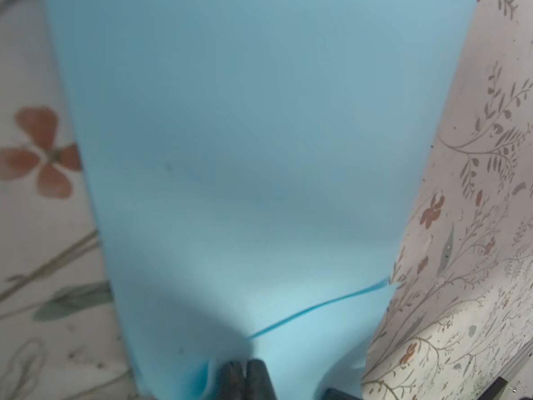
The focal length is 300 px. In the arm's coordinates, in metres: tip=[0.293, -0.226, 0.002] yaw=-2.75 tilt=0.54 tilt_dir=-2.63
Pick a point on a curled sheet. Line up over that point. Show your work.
Curled sheet: at (260, 61)
Spot straight below the gripper: (238, 369)
Error right in the image ≈ 0.005 m
Error up in the image ≈ 0.085 m
Image right, in the arm's axes = (cos(yaw), sin(yaw)) = (cos(-2.75), sin(-2.75)) = (-0.924, -0.382)
Image up, in the arm's axes = (-sin(yaw), cos(yaw)) = (0.382, -0.924)
Move = error right * image right + error up * image up = 0.005 * (-0.924, -0.382) + 0.085 * (0.382, -0.924) = (0.028, -0.080) m
Goal = tip + move = (0.293, -0.226) + (0.028, -0.080) = (0.321, -0.306) m
Distance to move = sqrt(0.028^2 + (-0.080)^2) = 0.085 m
Already lined up (within 0.02 m)? 0.085 >= 0.02, so no
